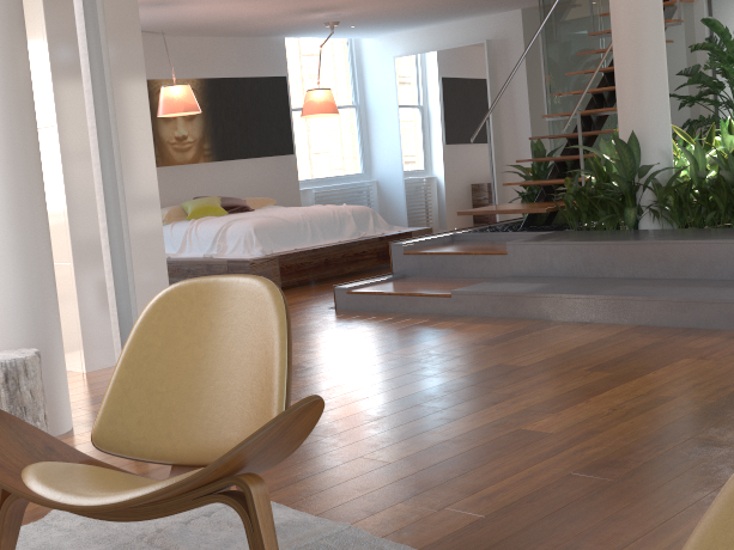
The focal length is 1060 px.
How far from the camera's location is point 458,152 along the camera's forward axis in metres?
11.7

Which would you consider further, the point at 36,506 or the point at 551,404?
the point at 551,404

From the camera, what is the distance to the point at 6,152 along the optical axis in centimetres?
414

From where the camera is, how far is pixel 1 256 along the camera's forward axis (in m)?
4.17

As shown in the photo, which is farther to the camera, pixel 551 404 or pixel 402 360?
pixel 402 360

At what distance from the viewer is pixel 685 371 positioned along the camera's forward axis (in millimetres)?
4483

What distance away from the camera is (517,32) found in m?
11.1

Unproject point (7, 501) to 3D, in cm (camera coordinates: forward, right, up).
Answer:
(245, -83, -53)

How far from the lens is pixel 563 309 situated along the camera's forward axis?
5895 millimetres

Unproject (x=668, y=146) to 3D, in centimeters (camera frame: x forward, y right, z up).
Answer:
(682, 192, 82)

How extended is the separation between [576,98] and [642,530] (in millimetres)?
6961

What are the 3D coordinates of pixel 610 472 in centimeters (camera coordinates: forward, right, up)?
(326, 73, -60)

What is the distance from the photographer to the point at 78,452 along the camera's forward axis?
2.70 metres

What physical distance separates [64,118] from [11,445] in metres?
3.33

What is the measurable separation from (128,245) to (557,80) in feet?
19.6

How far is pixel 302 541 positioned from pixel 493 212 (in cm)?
495

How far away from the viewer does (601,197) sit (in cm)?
678

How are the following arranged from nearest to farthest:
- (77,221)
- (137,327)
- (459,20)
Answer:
(137,327) < (77,221) < (459,20)

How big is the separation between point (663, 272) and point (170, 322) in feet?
12.9

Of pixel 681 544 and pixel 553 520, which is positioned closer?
pixel 681 544

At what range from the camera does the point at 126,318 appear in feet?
13.1

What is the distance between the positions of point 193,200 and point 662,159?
14.7 ft

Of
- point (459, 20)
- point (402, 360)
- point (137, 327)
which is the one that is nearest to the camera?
point (137, 327)
